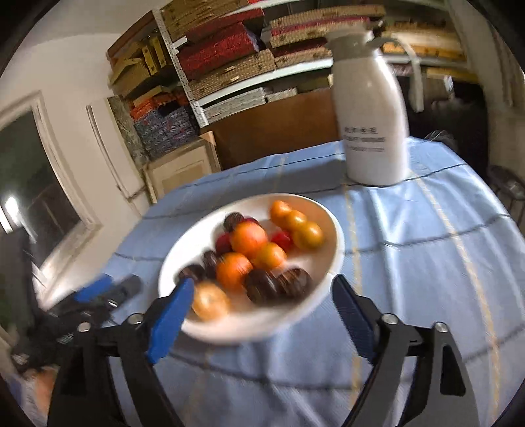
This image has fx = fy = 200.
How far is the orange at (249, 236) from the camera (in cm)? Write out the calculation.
True span ≈ 4.6 cm
Edge pixels: (236, 251), (259, 225)
Span in the image = √((259 - 236)² + (251 - 225)²) = 35 px
Distance = focal length · true span / span in the image = 200 · 4.6 / 35 = 26.3 cm
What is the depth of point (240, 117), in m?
1.07
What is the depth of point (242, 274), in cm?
22.8
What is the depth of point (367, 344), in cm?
6.4
